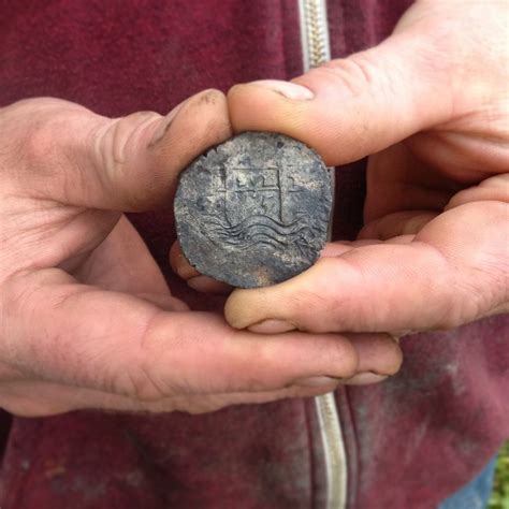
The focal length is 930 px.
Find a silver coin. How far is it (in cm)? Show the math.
Position in the image: (253, 209)
Endpoints: (185, 255), (324, 164)
Apparent size = sqrt((324 - 185)^2 + (255 - 164)^2) = 166 px
Real size: about 3.8 cm
Depth = focal length * real size / apparent size = 930 * 3.8 / 166 = 21.3 cm
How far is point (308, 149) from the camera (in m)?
0.214
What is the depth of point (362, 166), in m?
0.264
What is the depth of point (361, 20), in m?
0.249
